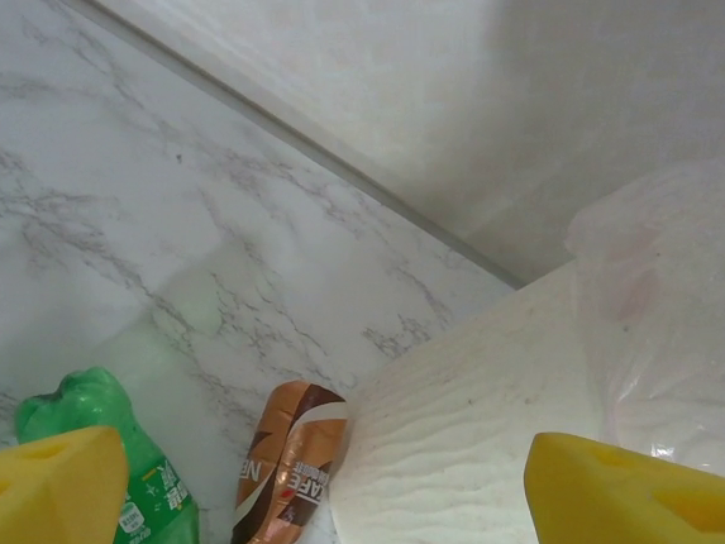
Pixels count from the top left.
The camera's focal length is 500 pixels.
Input: To set a cup down right next to the green bottle @ (133,519), which side of the image should it go on, left or right? Format: JSON
Output: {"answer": "left"}
Input: If the green bottle @ (133,519) tows the brown-orange bottle @ (285,487) behind it, which way is the pair heading in the image, right or left? Format: JSON
Output: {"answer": "left"}
